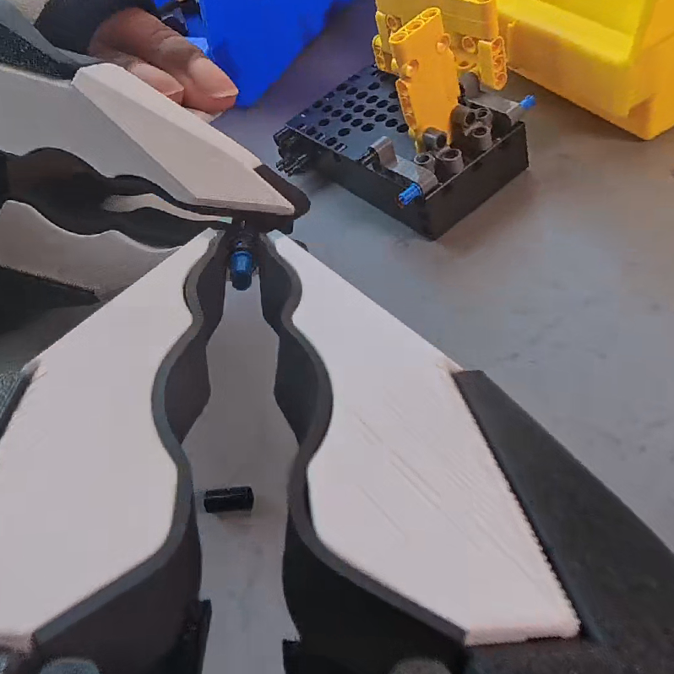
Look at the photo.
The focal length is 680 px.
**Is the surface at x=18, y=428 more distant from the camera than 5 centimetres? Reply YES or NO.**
YES.

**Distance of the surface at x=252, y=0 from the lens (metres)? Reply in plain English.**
Along the camera's viewing axis, the surface at x=252, y=0 is 0.368 metres out.

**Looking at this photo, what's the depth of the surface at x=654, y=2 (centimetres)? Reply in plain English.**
From where the picture was taken, the surface at x=654, y=2 is about 23.9 centimetres away.

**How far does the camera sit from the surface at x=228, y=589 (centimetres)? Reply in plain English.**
The range from the camera to the surface at x=228, y=589 is 22.3 centimetres.

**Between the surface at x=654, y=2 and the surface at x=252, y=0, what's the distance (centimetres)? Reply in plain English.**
The distance from the surface at x=654, y=2 to the surface at x=252, y=0 is 21.5 centimetres.

